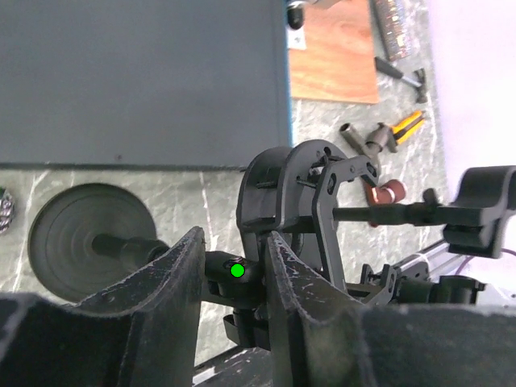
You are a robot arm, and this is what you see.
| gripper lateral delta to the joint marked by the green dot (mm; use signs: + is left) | -1 |
